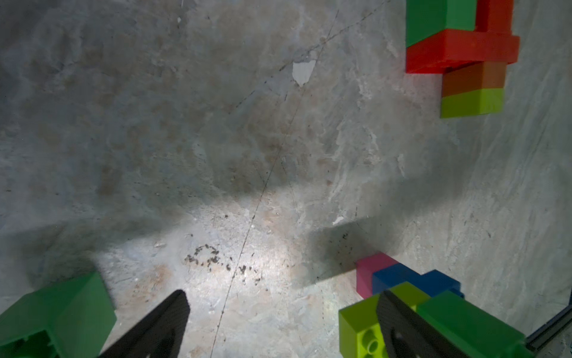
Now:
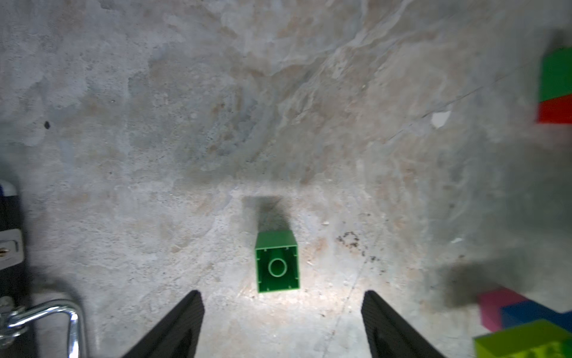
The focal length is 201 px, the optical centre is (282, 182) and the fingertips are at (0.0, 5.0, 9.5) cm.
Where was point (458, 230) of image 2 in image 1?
[339, 208]
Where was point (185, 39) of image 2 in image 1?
out of view
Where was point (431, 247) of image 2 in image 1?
[312, 235]
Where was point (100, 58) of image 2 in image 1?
out of view
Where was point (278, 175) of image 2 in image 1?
[47, 188]
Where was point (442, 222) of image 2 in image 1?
[321, 204]
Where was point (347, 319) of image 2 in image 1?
[223, 350]
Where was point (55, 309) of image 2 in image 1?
out of view
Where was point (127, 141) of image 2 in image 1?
out of view
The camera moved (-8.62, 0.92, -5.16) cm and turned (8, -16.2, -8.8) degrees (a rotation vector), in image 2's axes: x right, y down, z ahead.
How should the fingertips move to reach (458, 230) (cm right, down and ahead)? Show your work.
In image 1: (339, 208)
Lens distortion: small
With the camera's turn undone = (339, 208) rotated by (-8, 16.2, 8.8) degrees = (403, 258)
Disparity in x = 403 − 458 = -55 px
Pixels from centre = 403 − 282 = 121 px
Depth = (focal length × move right − pixels from centre × move ahead) ÷ disparity = (201 × (-8.62) − 121 × (-5.16)) ÷ (-55) = (-1732.62 − (-624.36)) ÷ (-55) = -1108.26 ÷ (-55) = 20.2 cm
Right of the camera ≈ 17.8 cm
Down from the camera ≈ 4.5 cm
Offset = (right, down, depth) − fingertips = (17.8, 4.5, 20.2) − (0.0, 5.0, 9.5) = (17.8, -0.5, 10.7) cm
Is that point where the fingertips would close? no
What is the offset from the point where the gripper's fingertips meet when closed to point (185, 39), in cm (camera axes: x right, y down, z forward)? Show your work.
In image 1: out of view, so can't triangulate
Depth ≈ 17.8 cm
Right of the camera ≈ -8.6 cm
Down from the camera ≈ -11.9 cm
Offset = (right, down, depth) − fingertips = (-8.6, -11.9, 17.8) − (0.0, 5.0, 9.5) = (-8.6, -16.9, 8.3) cm
Is that point where the fingertips would close? no
